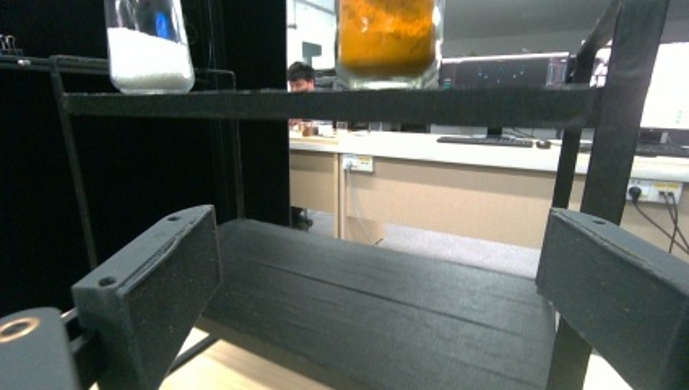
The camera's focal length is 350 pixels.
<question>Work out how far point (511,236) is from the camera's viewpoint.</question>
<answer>148.9 centimeters</answer>
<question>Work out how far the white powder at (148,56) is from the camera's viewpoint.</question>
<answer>28.7 centimeters</answer>
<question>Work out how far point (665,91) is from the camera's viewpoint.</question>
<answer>131.0 centimeters</answer>
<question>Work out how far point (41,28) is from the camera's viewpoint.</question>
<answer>104.1 centimeters</answer>
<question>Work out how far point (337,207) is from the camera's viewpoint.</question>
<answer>188.0 centimeters</answer>
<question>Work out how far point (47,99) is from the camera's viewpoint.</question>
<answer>108.2 centimeters</answer>
